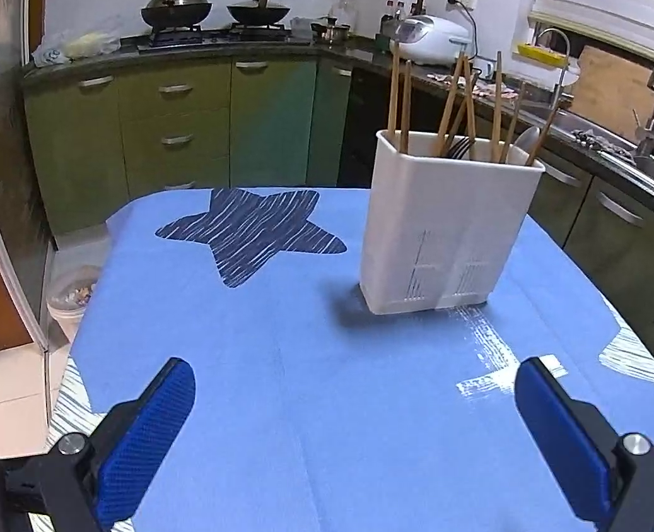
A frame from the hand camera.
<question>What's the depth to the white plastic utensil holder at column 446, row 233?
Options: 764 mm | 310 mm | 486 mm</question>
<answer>310 mm</answer>
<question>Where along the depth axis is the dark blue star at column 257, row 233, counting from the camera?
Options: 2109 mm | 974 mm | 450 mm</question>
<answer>450 mm</answer>
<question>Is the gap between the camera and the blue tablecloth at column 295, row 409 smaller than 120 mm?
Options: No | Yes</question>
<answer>No</answer>
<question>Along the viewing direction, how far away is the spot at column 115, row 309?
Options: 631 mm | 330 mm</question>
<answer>330 mm</answer>
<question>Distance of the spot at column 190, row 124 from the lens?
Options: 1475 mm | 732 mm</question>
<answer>1475 mm</answer>
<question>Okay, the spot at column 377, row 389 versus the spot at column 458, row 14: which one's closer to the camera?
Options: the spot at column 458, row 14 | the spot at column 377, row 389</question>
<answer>the spot at column 377, row 389</answer>
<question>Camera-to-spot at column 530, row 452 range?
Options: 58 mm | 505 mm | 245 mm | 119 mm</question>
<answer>245 mm</answer>
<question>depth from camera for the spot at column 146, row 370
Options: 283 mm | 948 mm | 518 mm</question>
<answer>283 mm</answer>
